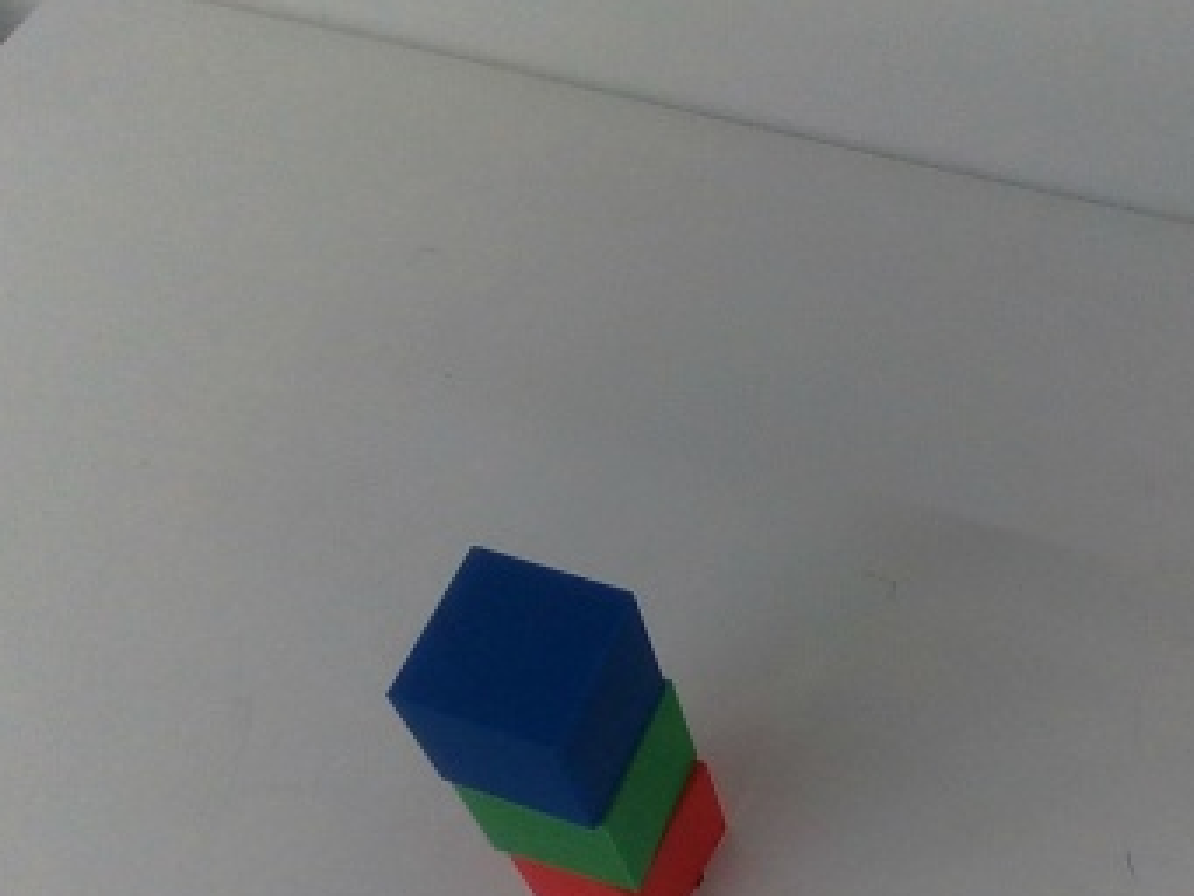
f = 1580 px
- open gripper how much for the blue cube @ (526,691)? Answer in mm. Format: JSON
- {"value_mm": 65}
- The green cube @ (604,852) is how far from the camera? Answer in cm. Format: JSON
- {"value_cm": 45.6}
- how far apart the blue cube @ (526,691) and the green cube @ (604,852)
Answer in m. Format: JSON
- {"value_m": 0.069}
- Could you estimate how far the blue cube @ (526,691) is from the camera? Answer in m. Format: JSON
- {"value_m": 0.409}
